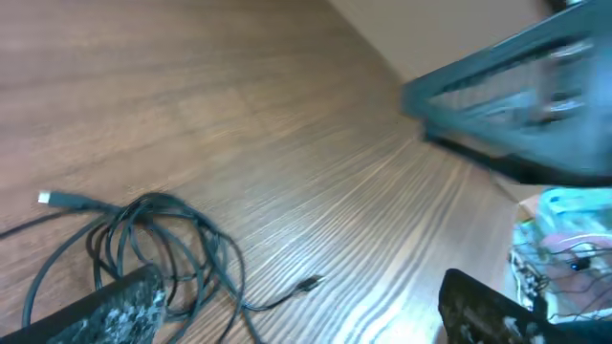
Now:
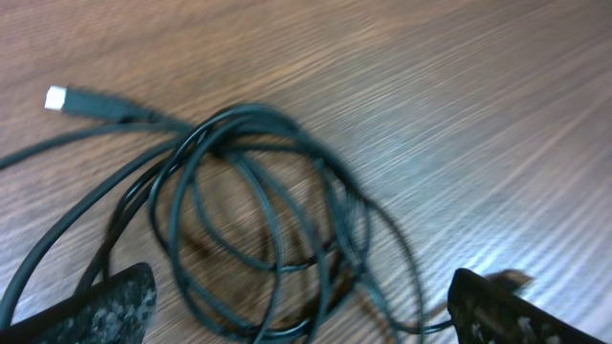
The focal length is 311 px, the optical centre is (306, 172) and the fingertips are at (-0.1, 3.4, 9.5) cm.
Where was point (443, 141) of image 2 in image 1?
[269, 209]
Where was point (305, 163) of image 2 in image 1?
[189, 224]
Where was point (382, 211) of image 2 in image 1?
[235, 248]
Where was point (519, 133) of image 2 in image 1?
[317, 201]
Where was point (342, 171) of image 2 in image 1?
[211, 227]
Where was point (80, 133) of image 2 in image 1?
[55, 215]
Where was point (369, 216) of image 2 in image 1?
[227, 251]
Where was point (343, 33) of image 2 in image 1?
[210, 156]
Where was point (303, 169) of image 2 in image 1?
[188, 227]
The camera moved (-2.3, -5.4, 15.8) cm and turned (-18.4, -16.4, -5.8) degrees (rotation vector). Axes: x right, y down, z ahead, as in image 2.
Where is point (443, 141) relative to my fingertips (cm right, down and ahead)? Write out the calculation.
Same point in image 1: (269, 209)
Lens distortion: small
With the camera's turn undone = (269, 209) rotated by (18.4, 16.4, 5.8) degrees = (361, 108)
Parallax in x = 361 - 443 = -82 px
Pixels from centre = 361 - 306 = 55 px
Depth = (focal length * move right - pixels from centre * move ahead) / parallax = (311 * (-2.3) - 55 * 15.8) / (-82) = (-715.3 - 869) / (-82) = -1584.3 / (-82) = 19.3 cm
Right of the camera = (x - centre x) * depth / focal length = (443 - 306) * 19.3 / 311 = 8.5 cm
Down from the camera = (y - centre y) * depth / focal length = (141 - 172) * 19.3 / 311 = -1.9 cm
From the fingertips = (right, down, depth) - fingertips = (8.5, -1.9, 19.3) - (-0.1, 3.4, 9.5) = (8.6, -5.3, 9.8) cm
Would the fingertips close on that exact spot? no
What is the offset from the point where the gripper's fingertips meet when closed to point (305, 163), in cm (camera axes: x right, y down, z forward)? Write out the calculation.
Same point in image 1: (189, 224)
Lens distortion: small
With the camera's turn undone = (189, 224) rotated by (18.4, 16.4, 5.8) degrees = (284, 116)
Parallax in y = 116 - 163 = -47 px
Pixels from centre = 116 - 172 = -56 px
Depth = (focal length * move down - pixels from centre * move ahead) / parallax = (311 * (-5.4) - (-56) * 15.8) / (-47) = (-1679.4 - (-884.8)) / (-47) = -794.6 / (-47) = 16.9 cm
Right of the camera = (x - centre x) * depth / focal length = (305 - 306) * 16.9 / 311 = -0.1 cm
Down from the camera = (y - centre y) * depth / focal length = (163 - 172) * 16.9 / 311 = -0.5 cm
From the fingertips = (right, down, depth) - fingertips = (-0.1, -0.5, 16.9) - (-0.1, 3.4, 9.5) = (0.0, -3.9, 7.4) cm
Would the fingertips close on that exact spot? no
